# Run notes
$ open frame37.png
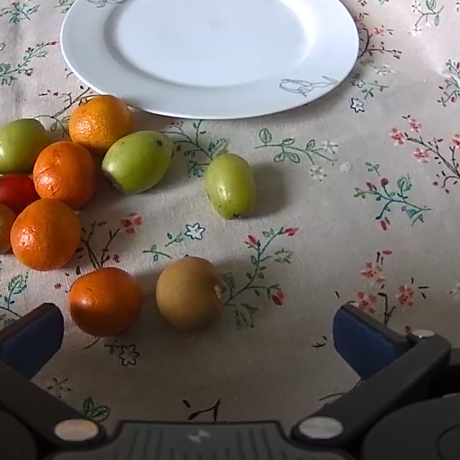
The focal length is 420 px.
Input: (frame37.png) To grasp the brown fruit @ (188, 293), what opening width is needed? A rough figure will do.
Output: Around 1 in across.
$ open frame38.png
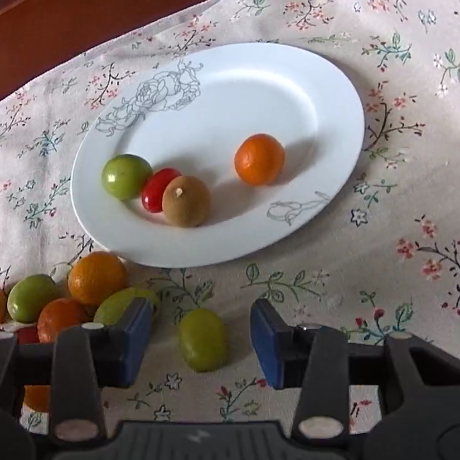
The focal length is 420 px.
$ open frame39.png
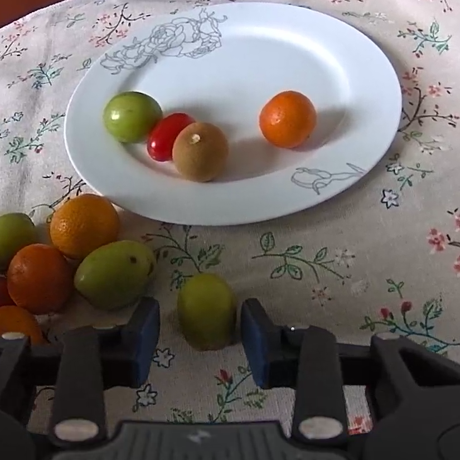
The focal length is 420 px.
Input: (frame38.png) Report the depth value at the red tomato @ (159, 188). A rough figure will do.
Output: That's 10 in.
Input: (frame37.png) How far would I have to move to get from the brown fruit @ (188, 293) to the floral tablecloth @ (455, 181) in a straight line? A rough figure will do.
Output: That's roughly 7 in.
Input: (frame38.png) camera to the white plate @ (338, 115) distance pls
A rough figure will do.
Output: About 10 in from the camera.
